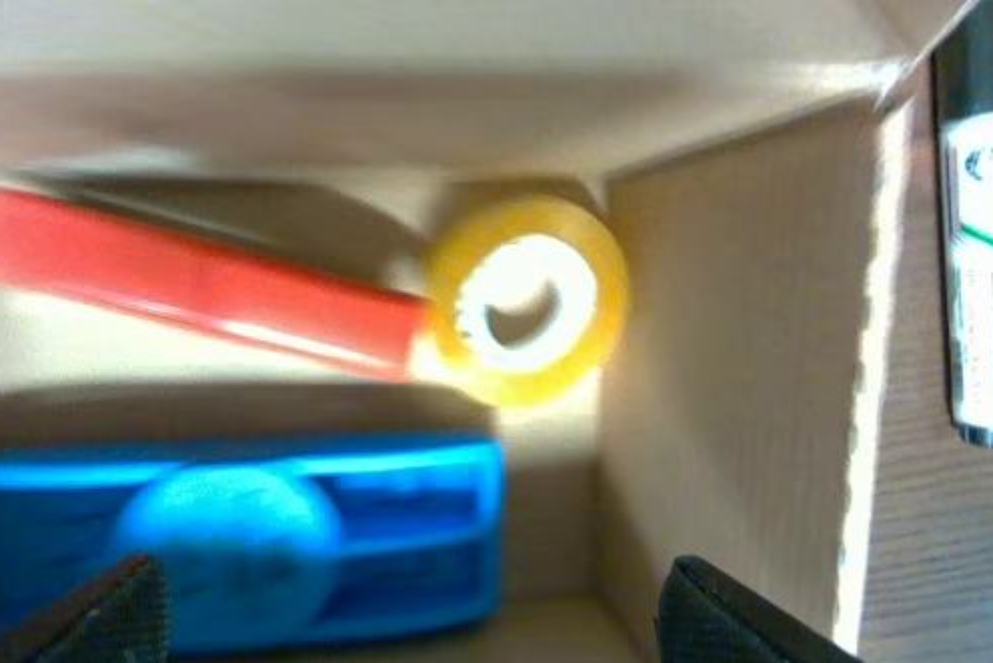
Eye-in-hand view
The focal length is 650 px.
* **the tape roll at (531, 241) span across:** 0.054 m
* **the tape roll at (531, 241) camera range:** 0.168 m
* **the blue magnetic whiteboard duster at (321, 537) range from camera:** 0.168 m
